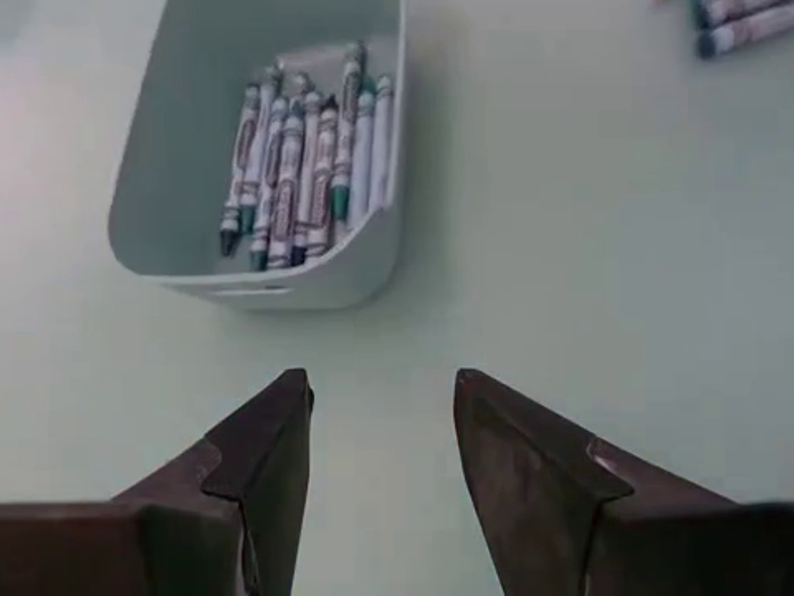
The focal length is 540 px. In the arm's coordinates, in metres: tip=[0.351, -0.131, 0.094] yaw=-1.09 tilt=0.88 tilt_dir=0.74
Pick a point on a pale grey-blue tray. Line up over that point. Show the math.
Pale grey-blue tray: pixel (296, 282)
Where the gripper would land: (436, 472)
Error right in the image ≈ -0.033 m
Error up in the image ≈ 0.051 m
Image right, in the arm's axes = (cos(yaw), sin(yaw)) = (cos(-1.09), sin(-1.09)) = (0.462, -0.887)
Image up, in the arm's axes = (-sin(yaw), cos(yaw)) = (0.887, 0.462)
Move = error right × image right + error up × image up = -0.033 × (0.462, -0.887) + 0.051 × (0.887, 0.462) = (0.030, 0.053) m
Goal = tip + move = (0.351, -0.131) + (0.030, 0.053) = (0.381, -0.078) m
Distance to move = √(0.030² + 0.053²) = 0.061 m
Lined up to begin with (within 0.02 m)? 0.061 ≥ 0.02, so no
